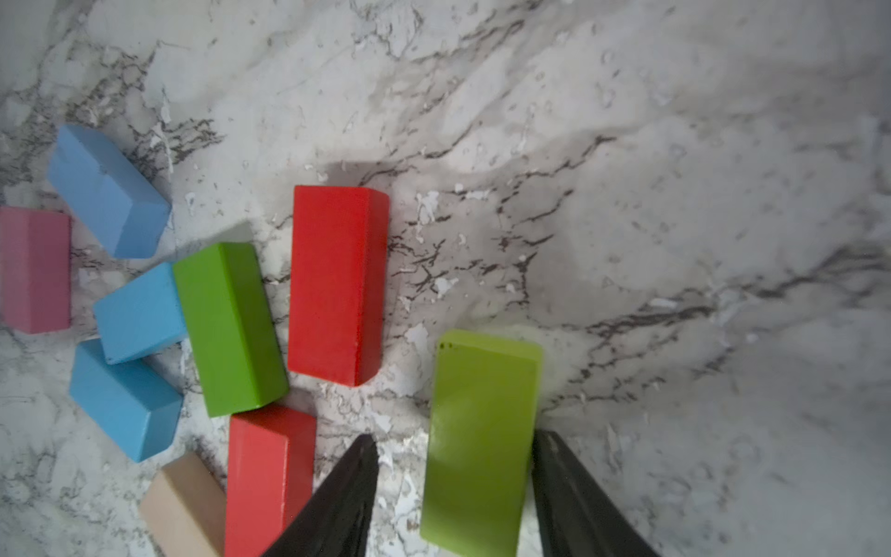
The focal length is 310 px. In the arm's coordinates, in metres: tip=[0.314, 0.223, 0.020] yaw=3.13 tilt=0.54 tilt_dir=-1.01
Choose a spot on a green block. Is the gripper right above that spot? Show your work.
Green block: pixel (487, 368)
Going straight down, the gripper lands at: (449, 454)
Gap right in the image ≈ 0.013 m
Gap up in the image ≈ 0.029 m
Image right, in the arm's axes = (cos(yaw), sin(yaw)) = (cos(3.13), sin(3.13)) = (-1.000, 0.012)
Image up, in the arm's axes = (-sin(yaw), cos(yaw)) = (-0.012, -1.000)
Move = gap right × image right + gap up × image up = 0.013 × (-1.000, 0.012) + 0.029 × (-0.012, -1.000) = (-0.013, -0.029) m
New position = tip + move = (0.314, 0.223) + (-0.013, -0.029) = (0.301, 0.194) m
Distance to move = √((-0.013)² + (-0.029)²) = 0.032 m
Lined up (within 0.02 m)? 0.032 ≥ 0.02, so no
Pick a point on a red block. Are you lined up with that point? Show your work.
Red block: pixel (341, 217)
Going straight down, the gripper lands at: (449, 454)
Gap right in the image ≈ -0.035 m
Gap up in the image ≈ 0.069 m
Image right, in the arm's axes = (cos(yaw), sin(yaw)) = (cos(3.13), sin(3.13)) = (-1.000, 0.012)
Image up, in the arm's axes = (-sin(yaw), cos(yaw)) = (-0.012, -1.000)
Move = gap right × image right + gap up × image up = -0.035 × (-1.000, 0.012) + 0.069 × (-0.012, -1.000) = (0.034, -0.069) m
New position = tip + move = (0.314, 0.223) + (0.034, -0.069) = (0.348, 0.154) m
Distance to move = √(0.034² + (-0.069)²) = 0.077 m
Lined up (within 0.02 m)? 0.077 ≥ 0.02, so no
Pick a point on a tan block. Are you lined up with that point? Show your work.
Tan block: pixel (184, 501)
Going straight down, the gripper lands at: (449, 454)
Gap right in the image ≈ -0.120 m
Gap up in the image ≈ -0.041 m
Image right, in the arm's axes = (cos(yaw), sin(yaw)) = (cos(3.13), sin(3.13)) = (-1.000, 0.012)
Image up, in the arm's axes = (-sin(yaw), cos(yaw)) = (-0.012, -1.000)
Move = gap right × image right + gap up × image up = -0.120 × (-1.000, 0.012) + (-0.041) × (-0.012, -1.000) = (0.120, 0.040) m
New position = tip + move = (0.314, 0.223) + (0.120, 0.040) = (0.434, 0.263) m
Distance to move = √(0.120² + 0.040²) = 0.126 m
Lined up (within 0.02 m)? 0.126 ≥ 0.02, so no
